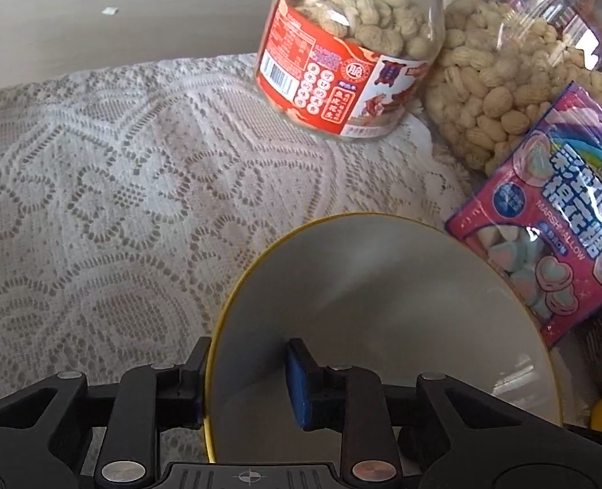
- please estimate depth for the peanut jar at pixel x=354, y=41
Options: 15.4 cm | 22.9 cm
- 22.9 cm
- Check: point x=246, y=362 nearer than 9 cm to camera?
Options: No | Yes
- No
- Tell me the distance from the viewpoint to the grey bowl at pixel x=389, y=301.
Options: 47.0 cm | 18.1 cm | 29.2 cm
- 18.1 cm
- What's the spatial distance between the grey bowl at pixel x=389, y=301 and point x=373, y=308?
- 0.8 cm
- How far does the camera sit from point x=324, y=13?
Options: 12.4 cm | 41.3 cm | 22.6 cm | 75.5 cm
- 22.6 cm
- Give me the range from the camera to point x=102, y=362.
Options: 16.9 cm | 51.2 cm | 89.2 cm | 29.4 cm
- 16.9 cm
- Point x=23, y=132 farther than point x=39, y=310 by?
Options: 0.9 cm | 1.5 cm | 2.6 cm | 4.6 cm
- 4.6 cm
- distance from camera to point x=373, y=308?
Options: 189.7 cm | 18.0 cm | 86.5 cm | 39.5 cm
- 18.0 cm
